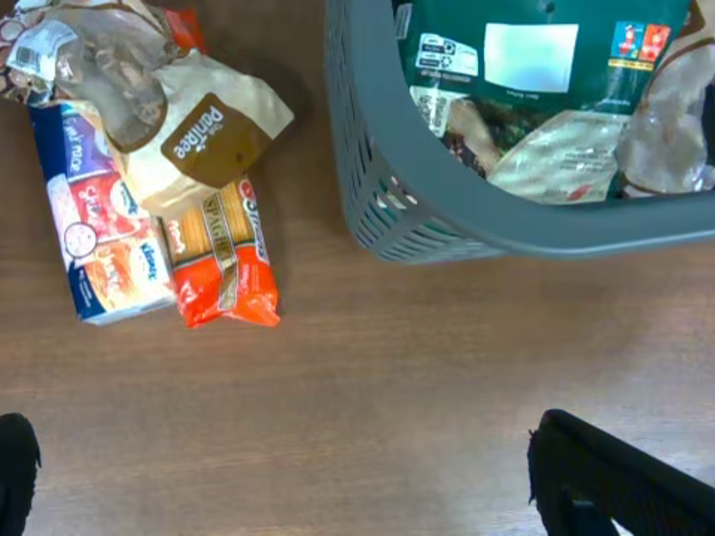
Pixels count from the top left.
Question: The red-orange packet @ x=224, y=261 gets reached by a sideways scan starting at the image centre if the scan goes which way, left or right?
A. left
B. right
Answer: A. left

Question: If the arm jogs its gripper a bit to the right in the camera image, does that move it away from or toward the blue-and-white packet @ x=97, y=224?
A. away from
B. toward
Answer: A. away from

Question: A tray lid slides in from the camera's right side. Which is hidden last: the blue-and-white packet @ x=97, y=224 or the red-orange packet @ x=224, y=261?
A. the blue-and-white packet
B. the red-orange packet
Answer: A. the blue-and-white packet

